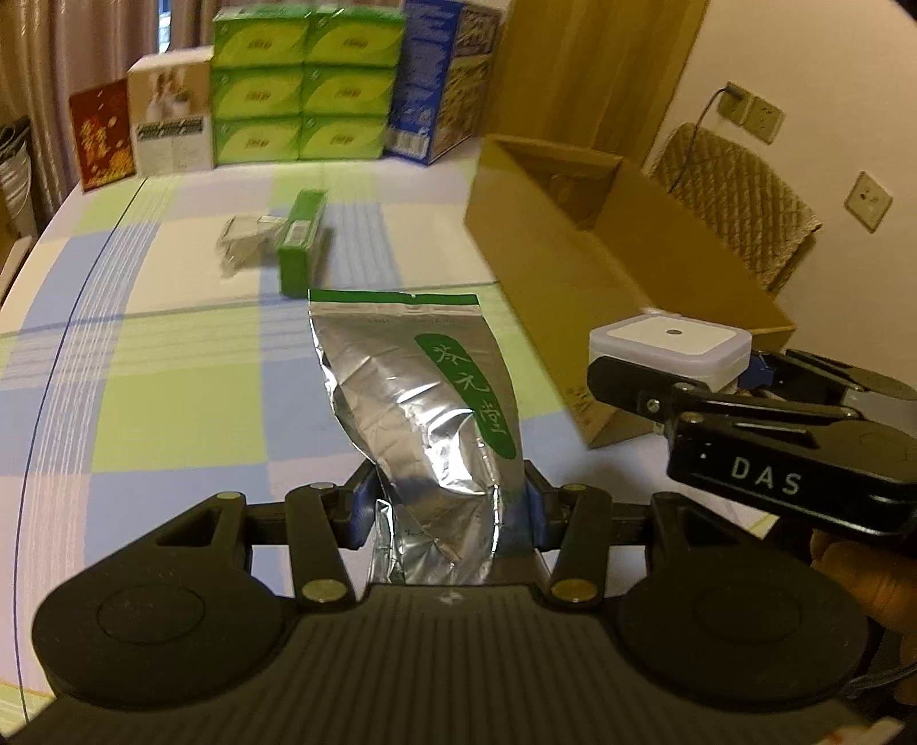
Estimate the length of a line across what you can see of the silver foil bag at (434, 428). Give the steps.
Actual size ≈ 5.2 cm
Opposite edges: (358, 447), (515, 410)
Size in pixels = sqrt((515 - 358)^2 + (447 - 410)^2) = 161 px
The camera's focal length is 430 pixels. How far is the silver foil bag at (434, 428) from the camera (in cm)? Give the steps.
Distance from the camera = focal length * actual size / size in pixels = 430 * 5.2 / 161 = 13.9 cm
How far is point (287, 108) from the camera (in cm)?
49.4
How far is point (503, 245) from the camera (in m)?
0.427
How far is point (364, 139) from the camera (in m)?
0.574
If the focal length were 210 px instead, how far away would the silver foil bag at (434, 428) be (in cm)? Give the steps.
Distance from the camera = focal length * actual size / size in pixels = 210 * 5.2 / 161 = 6.8 cm
